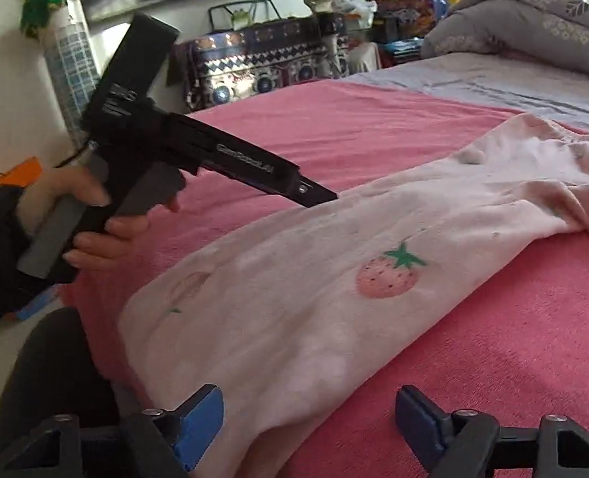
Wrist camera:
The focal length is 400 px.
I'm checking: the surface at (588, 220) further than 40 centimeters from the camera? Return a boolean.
False
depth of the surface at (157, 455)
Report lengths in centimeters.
Seen from the camera, the surface at (157, 455) lies at a depth of 6.7 centimeters.
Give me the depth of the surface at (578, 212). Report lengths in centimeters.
From the lens, the surface at (578, 212) is about 22.9 centimeters away.
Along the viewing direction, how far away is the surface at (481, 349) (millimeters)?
The range from the camera to the surface at (481, 349) is 178 millimeters.
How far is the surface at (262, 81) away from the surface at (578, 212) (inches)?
The direct distance between the surface at (262, 81) and the surface at (578, 212) works out to 61.5 inches.
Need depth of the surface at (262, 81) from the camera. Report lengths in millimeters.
Relative to the camera, the surface at (262, 81) sits at a depth of 1618 millimeters.
